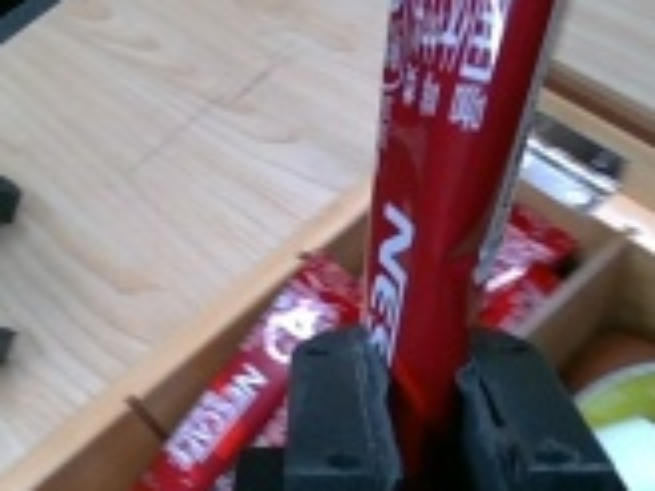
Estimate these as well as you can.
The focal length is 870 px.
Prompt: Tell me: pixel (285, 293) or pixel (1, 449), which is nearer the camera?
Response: pixel (285, 293)

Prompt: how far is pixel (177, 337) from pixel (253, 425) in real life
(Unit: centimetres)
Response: 3.6 centimeters

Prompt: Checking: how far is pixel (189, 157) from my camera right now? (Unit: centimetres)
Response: 42.6 centimeters

